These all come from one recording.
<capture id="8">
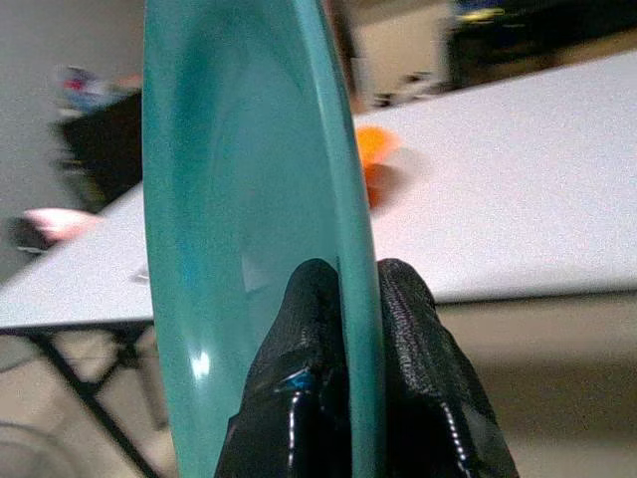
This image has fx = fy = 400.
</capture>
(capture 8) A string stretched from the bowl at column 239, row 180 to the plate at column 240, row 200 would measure 0.8 cm.
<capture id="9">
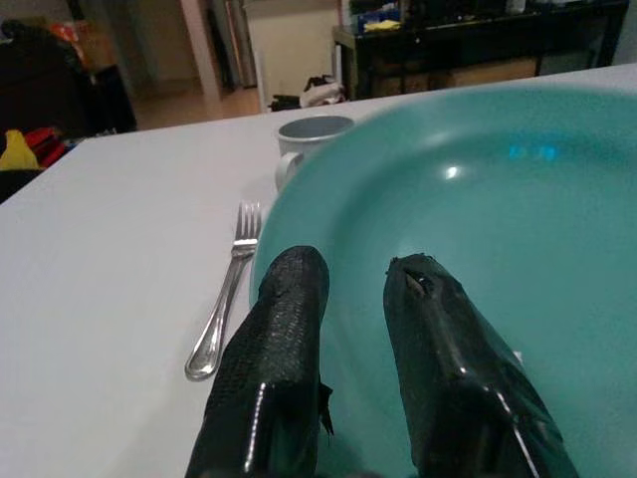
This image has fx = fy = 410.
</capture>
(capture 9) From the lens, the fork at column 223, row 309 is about 28.6 cm away.
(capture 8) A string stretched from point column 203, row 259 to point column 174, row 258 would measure 1.7 cm.
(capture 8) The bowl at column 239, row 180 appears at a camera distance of 14.9 cm.
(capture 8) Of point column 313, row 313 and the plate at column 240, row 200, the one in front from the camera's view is point column 313, row 313.
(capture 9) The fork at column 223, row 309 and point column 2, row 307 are 19.2 cm apart.
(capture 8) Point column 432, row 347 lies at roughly 6.5 cm from the camera.
